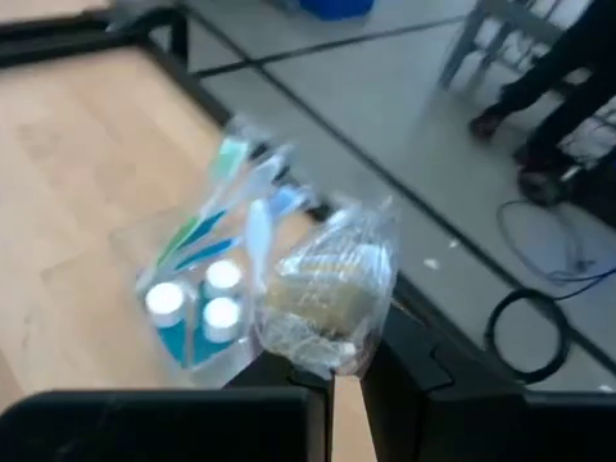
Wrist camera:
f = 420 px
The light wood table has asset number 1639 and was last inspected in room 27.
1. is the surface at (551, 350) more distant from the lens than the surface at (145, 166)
Yes
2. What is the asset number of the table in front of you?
The table's asset number is 1639.
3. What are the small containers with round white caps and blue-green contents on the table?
Bottles
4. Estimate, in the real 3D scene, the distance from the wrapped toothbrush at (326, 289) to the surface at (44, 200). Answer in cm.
41.6
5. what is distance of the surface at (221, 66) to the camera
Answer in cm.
217.6
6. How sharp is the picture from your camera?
Quite blurry and soft
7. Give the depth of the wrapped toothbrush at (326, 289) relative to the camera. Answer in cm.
7.7
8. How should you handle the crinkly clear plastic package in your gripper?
Grip it gently but securely
